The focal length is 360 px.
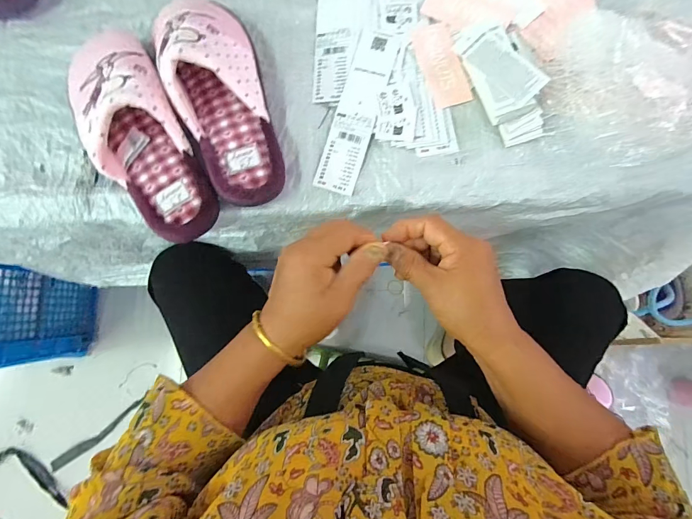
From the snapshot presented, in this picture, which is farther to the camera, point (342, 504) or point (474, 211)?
point (474, 211)

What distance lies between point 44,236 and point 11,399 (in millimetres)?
932

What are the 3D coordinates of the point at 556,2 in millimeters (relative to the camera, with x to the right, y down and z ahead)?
(232, -283, 395)

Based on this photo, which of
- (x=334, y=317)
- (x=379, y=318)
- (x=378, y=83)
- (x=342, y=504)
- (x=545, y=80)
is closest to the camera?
(x=342, y=504)

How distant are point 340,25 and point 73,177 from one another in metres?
0.34

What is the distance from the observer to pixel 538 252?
644 millimetres

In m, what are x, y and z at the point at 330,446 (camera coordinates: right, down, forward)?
(-0.011, 0.132, 0.252)

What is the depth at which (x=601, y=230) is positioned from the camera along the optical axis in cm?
50.5

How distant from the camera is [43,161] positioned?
40.1cm

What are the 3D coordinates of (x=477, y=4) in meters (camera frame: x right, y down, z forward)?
(0.147, -0.284, 0.399)

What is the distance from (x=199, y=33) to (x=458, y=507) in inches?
17.16

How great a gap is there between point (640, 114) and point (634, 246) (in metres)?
0.21

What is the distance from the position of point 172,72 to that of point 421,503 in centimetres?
38.9

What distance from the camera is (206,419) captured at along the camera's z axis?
28.9 centimetres

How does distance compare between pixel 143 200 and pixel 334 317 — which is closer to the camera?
pixel 334 317

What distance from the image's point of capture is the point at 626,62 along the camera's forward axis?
34.0 centimetres

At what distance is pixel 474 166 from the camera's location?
1.252 ft

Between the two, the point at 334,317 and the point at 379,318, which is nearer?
the point at 334,317

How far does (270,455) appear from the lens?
9.85 inches

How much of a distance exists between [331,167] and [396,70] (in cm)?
12.7

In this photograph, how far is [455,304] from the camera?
290mm

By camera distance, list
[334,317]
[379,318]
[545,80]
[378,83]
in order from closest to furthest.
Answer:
[334,317] < [545,80] < [378,83] < [379,318]

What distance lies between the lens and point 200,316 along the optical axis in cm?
55.3
